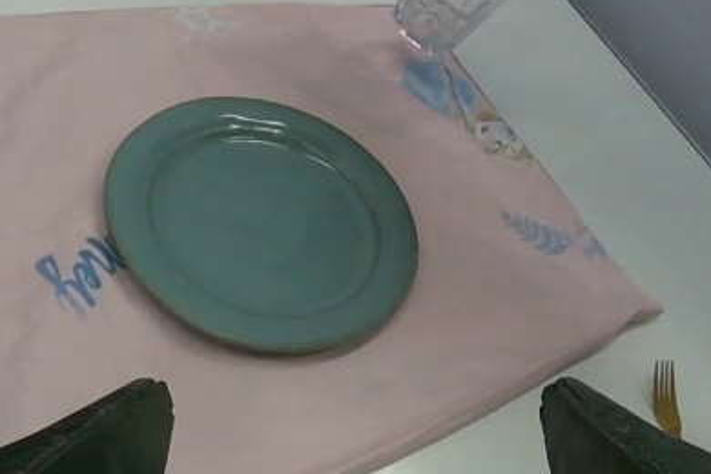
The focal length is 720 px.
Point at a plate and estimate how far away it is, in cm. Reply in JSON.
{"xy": [256, 217], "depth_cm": 50.1}
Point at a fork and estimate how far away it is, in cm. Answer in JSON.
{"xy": [664, 398], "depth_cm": 56.4}
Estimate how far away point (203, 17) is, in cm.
60.4
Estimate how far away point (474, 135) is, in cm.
65.3
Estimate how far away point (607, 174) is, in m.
0.70
